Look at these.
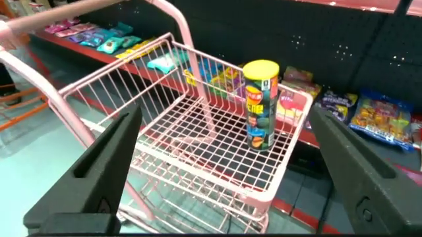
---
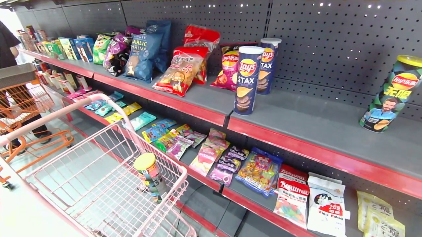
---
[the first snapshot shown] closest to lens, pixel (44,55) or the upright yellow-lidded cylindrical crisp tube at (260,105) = the upright yellow-lidded cylindrical crisp tube at (260,105)
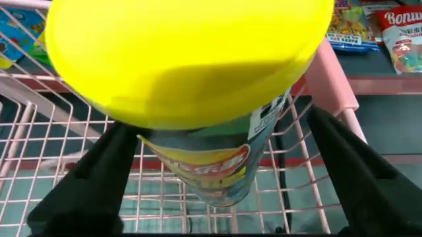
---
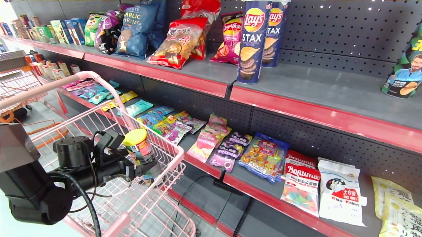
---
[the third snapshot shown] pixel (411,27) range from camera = 47.2 cm
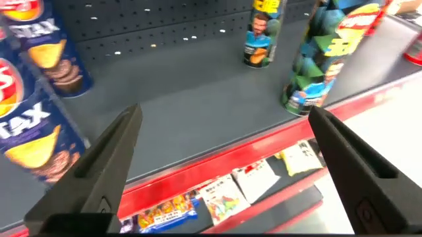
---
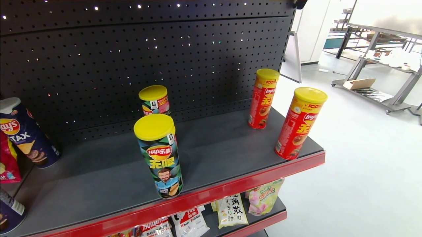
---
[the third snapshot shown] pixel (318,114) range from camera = 11.7 cm
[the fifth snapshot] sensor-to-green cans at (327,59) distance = 28.2 cm
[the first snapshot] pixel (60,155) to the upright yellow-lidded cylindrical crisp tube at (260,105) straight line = 142.4 cm
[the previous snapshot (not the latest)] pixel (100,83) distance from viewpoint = 40.3 cm
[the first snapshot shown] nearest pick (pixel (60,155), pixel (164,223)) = pixel (164,223)
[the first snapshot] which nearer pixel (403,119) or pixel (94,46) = pixel (403,119)
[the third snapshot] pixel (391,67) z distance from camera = 46.0 cm
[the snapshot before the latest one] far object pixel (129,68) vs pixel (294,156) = pixel (294,156)
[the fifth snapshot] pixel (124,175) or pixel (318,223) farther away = pixel (318,223)
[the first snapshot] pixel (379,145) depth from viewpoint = 65.3 cm
